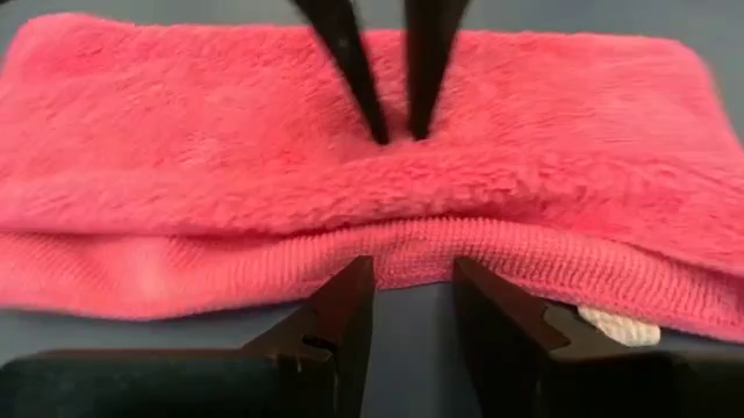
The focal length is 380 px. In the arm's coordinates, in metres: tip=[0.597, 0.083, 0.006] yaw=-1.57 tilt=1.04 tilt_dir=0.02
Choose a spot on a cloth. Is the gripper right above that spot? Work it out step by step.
Cloth: at (202, 185)
Spot straight below the gripper: (409, 277)
Error right in the picture ≈ -0.064 m
Error up in the picture ≈ 0.026 m
Picture right, in the arm's axes = (cos(yaw), sin(yaw)) = (cos(-1.57), sin(-1.57)) = (0.001, -1.000)
Picture up, in the arm's axes = (-sin(yaw), cos(yaw)) = (1.000, 0.001)
Move = error right · picture right + error up · picture up = -0.064 · (0.001, -1.000) + 0.026 · (1.000, 0.001) = (0.026, 0.064) m
Target = tip + move = (0.597, 0.083) + (0.026, 0.064) = (0.623, 0.147) m
Length of the move = √(0.026² + 0.064²) = 0.069 m
Lined up (within 0.02 m)? 0.069 ≥ 0.02, so no
